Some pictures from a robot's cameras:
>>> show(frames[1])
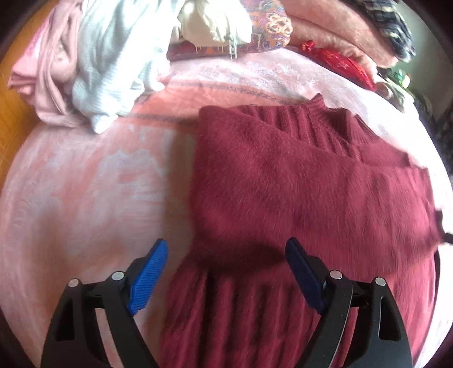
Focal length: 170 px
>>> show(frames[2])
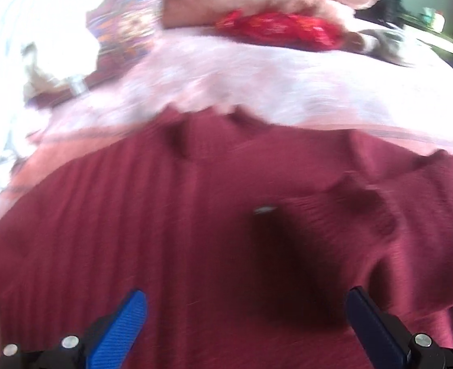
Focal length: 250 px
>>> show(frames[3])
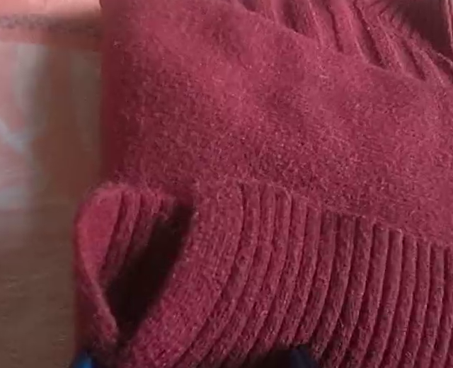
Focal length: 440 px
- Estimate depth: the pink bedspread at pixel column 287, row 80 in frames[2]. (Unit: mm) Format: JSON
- {"estimate_mm": 368}
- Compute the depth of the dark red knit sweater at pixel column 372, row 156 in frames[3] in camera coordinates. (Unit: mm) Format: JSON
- {"estimate_mm": 171}
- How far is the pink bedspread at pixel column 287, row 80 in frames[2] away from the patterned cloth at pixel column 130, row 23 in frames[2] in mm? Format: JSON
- {"estimate_mm": 278}
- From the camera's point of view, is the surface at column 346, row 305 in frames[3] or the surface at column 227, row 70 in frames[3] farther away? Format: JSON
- {"estimate": "surface at column 227, row 70 in frames[3]"}
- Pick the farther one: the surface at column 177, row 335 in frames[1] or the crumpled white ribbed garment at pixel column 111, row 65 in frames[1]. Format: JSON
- {"estimate": "crumpled white ribbed garment at pixel column 111, row 65 in frames[1]"}
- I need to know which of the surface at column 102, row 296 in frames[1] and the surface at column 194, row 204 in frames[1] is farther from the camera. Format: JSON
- {"estimate": "surface at column 194, row 204 in frames[1]"}
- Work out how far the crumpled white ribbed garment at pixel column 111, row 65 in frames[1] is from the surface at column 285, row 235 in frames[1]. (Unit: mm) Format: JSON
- {"estimate_mm": 298}
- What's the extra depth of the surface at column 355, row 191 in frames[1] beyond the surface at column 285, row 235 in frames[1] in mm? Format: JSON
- {"estimate_mm": 22}
